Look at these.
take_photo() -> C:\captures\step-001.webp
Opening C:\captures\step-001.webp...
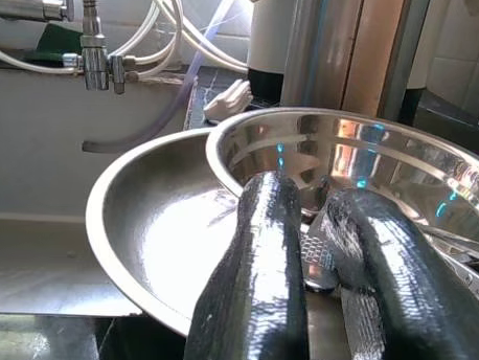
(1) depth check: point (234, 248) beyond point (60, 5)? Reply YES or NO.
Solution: NO
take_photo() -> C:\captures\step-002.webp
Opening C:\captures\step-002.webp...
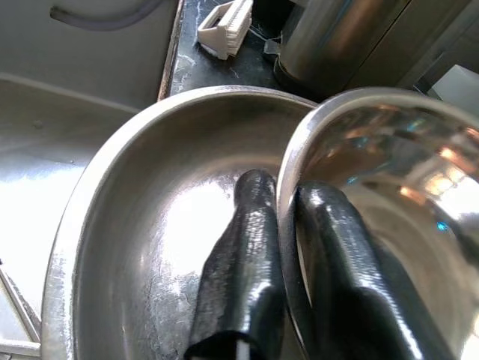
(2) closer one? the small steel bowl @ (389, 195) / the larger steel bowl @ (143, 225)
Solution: the larger steel bowl
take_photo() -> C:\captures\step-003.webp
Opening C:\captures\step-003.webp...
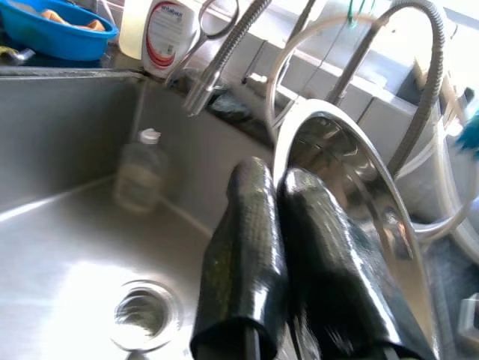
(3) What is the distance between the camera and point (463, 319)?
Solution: about 11 inches
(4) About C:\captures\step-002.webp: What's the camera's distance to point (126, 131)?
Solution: about 4 inches
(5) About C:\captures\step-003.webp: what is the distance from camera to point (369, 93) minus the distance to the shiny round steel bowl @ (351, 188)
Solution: about 9 inches
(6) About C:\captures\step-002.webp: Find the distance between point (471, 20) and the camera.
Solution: about 8 inches
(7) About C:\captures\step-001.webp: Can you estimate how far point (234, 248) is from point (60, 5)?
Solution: about 21 inches
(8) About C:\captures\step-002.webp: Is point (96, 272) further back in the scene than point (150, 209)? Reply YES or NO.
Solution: NO
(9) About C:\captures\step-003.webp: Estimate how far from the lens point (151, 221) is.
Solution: about 23 inches
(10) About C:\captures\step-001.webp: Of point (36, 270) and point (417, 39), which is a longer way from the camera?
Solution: point (36, 270)
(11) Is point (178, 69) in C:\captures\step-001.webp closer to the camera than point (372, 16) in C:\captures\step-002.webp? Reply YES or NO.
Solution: NO
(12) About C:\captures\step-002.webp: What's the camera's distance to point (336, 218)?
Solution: about 3 inches
